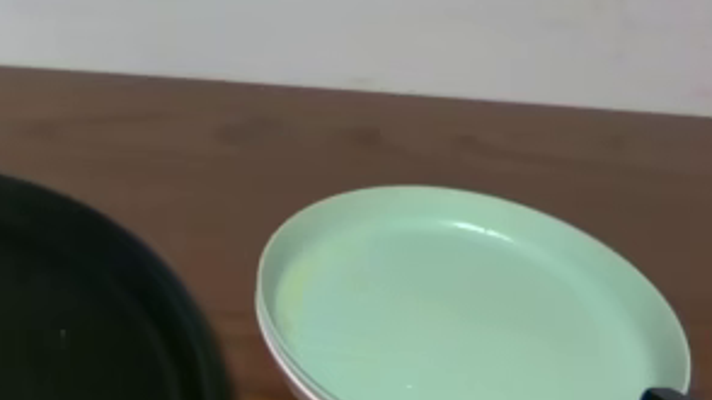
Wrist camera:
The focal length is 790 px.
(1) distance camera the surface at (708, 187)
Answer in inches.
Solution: 22.7 in
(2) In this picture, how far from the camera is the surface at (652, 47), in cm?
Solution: 65.9 cm
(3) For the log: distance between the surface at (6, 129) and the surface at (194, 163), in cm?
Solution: 13.1 cm
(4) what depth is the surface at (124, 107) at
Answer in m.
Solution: 0.546 m
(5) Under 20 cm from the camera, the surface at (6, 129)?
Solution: No
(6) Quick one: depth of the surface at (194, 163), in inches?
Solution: 19.5 in
